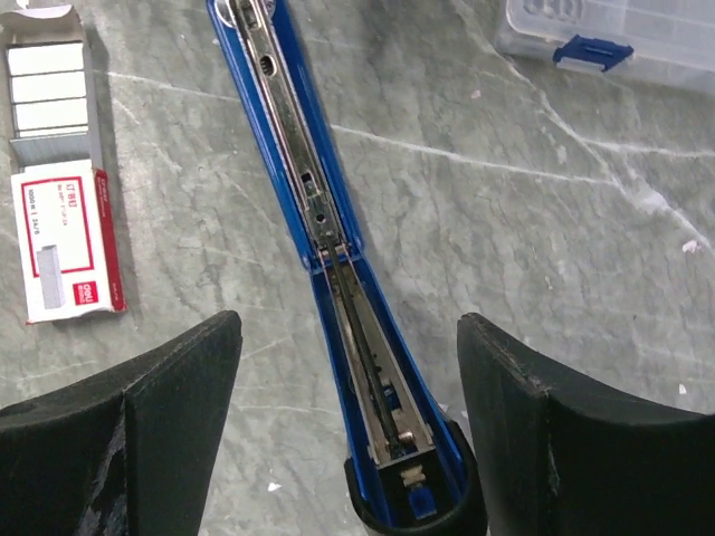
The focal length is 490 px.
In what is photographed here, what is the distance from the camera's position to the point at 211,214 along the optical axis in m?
0.240

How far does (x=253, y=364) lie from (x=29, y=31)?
18.9cm

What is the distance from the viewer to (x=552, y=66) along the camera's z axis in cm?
24.9

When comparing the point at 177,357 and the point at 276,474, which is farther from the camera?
the point at 276,474

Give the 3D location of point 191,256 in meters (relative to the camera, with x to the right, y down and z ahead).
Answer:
(-0.081, -0.006, 0.239)

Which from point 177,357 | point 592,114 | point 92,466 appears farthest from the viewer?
point 592,114

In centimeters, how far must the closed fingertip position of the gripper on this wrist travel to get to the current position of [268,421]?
11.8

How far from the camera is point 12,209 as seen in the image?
0.768 ft

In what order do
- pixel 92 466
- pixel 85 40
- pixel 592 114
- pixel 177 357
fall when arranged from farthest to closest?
pixel 592 114, pixel 85 40, pixel 177 357, pixel 92 466

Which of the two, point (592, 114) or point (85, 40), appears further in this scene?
point (592, 114)

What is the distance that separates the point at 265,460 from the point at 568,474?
0.658 feet

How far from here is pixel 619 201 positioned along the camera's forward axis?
0.826 ft

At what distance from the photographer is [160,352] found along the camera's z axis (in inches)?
4.30

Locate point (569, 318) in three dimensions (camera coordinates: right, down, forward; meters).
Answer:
(0.111, 0.027, 0.251)

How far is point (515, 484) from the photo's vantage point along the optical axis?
94 mm

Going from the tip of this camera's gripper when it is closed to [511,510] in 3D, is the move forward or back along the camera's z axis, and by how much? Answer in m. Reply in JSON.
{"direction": "back", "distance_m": 0.052}

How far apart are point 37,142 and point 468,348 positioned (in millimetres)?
216

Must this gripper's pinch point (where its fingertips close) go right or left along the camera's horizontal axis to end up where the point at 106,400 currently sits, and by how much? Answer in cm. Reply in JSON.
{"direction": "left", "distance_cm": 3.9}

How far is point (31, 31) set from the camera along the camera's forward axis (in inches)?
8.90

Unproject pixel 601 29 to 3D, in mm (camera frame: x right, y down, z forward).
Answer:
(106, -103, 205)

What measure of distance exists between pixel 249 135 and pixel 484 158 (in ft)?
0.390

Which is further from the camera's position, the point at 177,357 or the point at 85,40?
the point at 85,40

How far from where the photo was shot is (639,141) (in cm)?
25.2

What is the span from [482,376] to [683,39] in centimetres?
19.3

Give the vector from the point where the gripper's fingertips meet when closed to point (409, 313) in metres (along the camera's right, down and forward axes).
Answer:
(0.029, 0.005, 0.097)

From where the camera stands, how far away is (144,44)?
237mm

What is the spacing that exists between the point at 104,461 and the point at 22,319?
201mm
